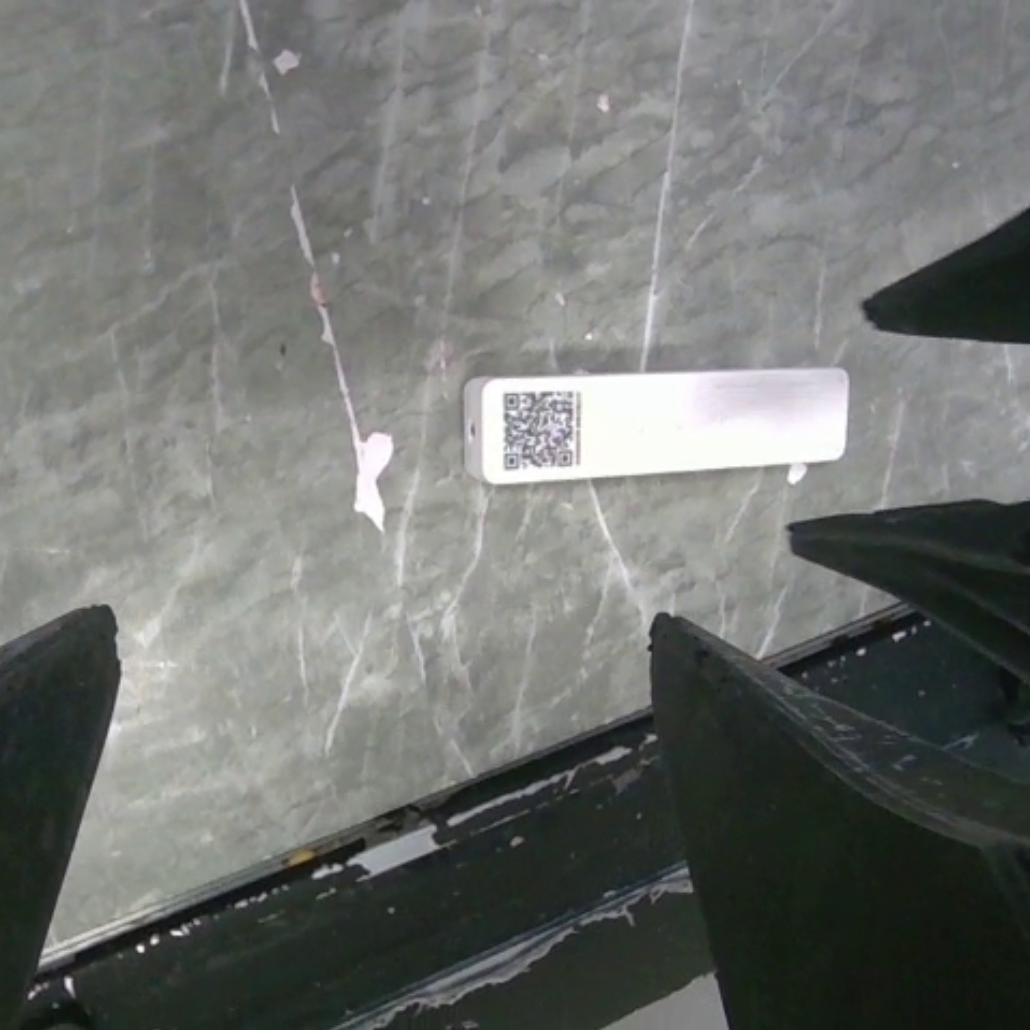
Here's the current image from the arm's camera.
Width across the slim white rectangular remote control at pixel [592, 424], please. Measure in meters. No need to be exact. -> about 0.03 m
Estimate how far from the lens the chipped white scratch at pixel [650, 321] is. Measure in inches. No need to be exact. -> about 13 in
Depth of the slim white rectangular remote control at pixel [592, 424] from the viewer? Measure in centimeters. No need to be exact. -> about 32 cm
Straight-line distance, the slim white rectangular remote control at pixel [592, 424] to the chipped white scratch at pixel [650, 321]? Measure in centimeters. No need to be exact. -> about 5 cm
